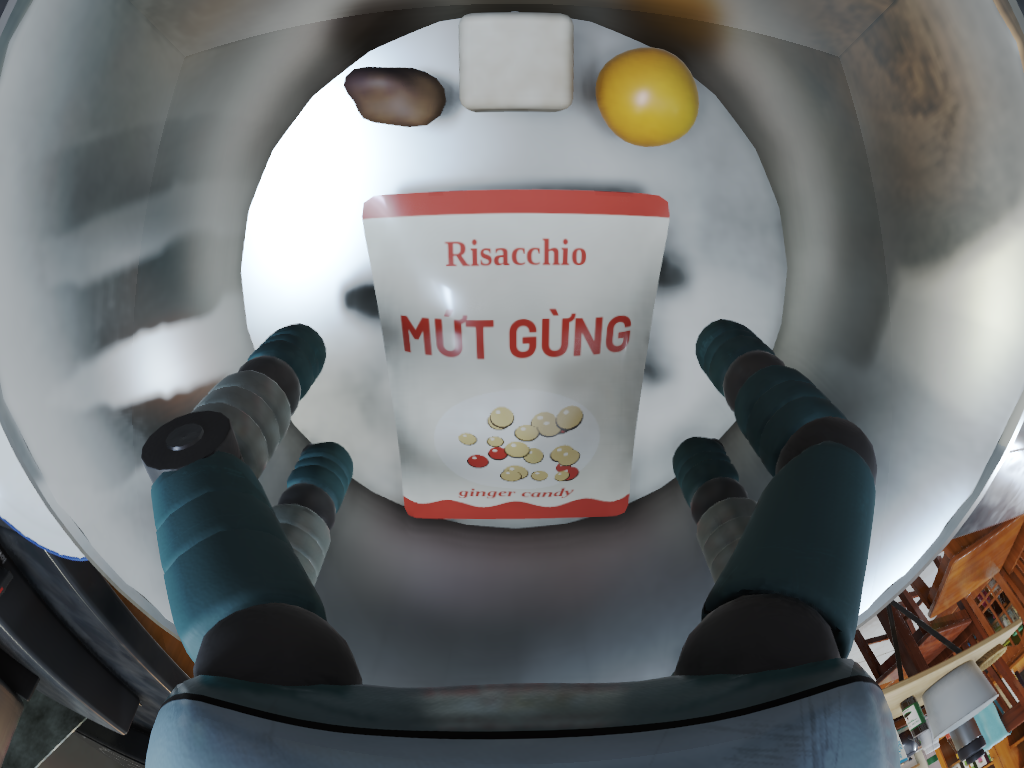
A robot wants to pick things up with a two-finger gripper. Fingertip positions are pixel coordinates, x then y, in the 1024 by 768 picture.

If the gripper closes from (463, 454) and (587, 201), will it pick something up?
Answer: No

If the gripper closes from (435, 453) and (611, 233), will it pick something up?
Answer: No

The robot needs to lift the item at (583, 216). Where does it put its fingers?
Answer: [[371, 373], [662, 372]]

